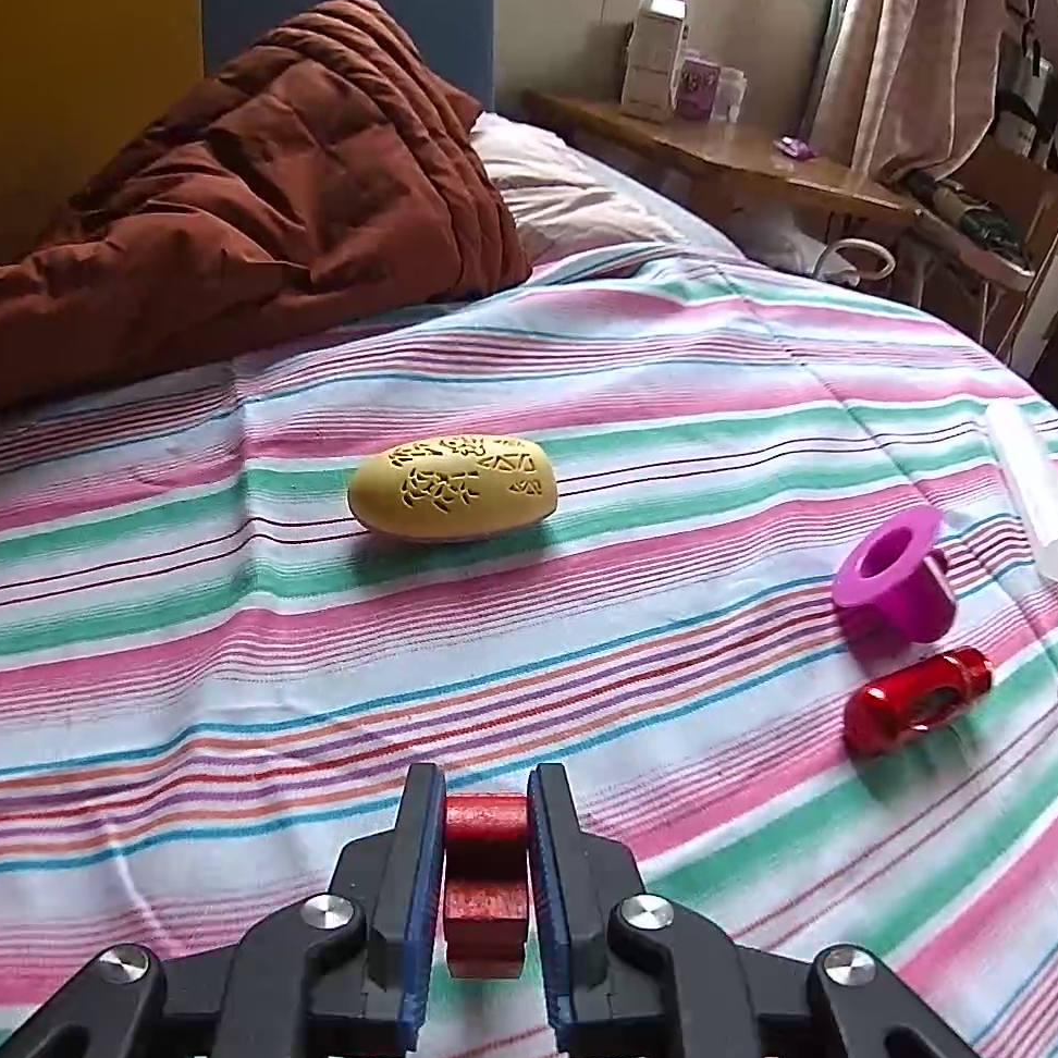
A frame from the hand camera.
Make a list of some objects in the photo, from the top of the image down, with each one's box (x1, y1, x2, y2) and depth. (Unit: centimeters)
pink box: [676, 56, 721, 122]; 86.4 cm
wooden desk: [522, 91, 916, 236]; 66.3 cm
yellow oval case: [347, 434, 557, 542]; 22.5 cm
purple plastic cup: [832, 505, 957, 643]; 20.9 cm
red cylinder: [844, 647, 993, 756]; 19.0 cm

